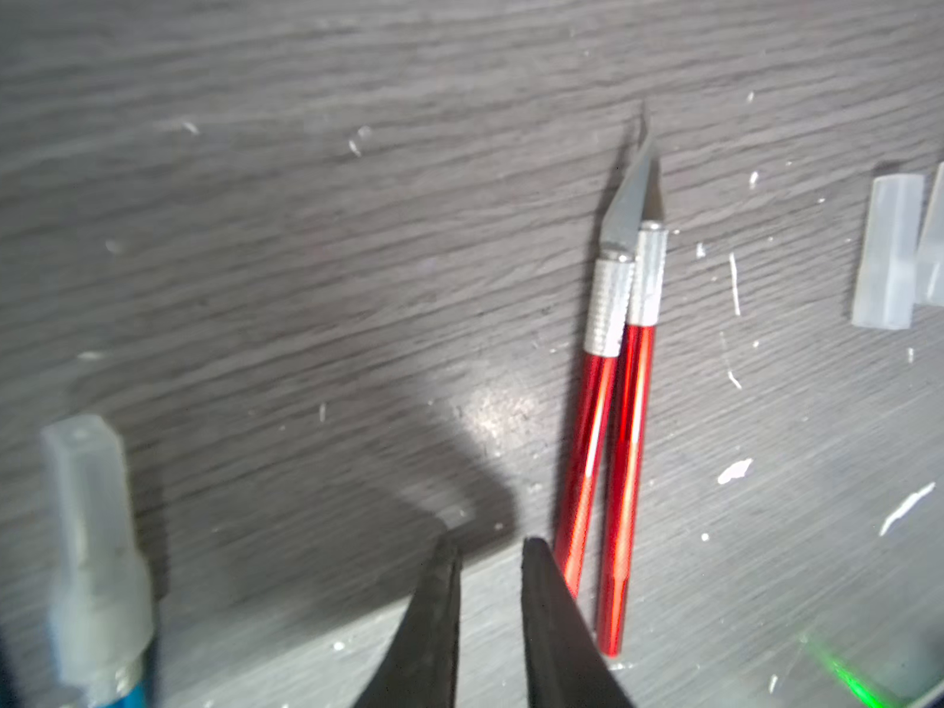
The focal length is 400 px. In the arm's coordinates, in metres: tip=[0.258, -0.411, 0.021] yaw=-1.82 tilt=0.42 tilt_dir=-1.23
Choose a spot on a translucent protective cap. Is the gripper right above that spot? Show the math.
Translucent protective cap: at (102, 623)
Going straight down, the gripper lands at: (478, 553)
Error right in the image ~ -0.069 m
Error up in the image ~ 0.015 m (as if seen from straight overhead; perspective puts the point's pixel below the landing spot)
Image right, in the arm's axes = (cos(yaw), sin(yaw)) = (cos(-1.82), sin(-1.82)) = (-0.247, -0.969)
Image up, in the arm's axes = (-sin(yaw), cos(yaw)) = (0.969, -0.247)
Move = error right * image right + error up * image up = -0.069 * (-0.247, -0.969) + 0.015 * (0.969, -0.247) = (0.032, 0.063) m
Goal = tip + move = (0.258, -0.411) + (0.032, 0.063) = (0.290, -0.348) m
Distance to move = sqrt(0.032**2 + 0.063**2) = 0.071 m
Lined up (within 0.02 m)? 0.071 >= 0.02, so no
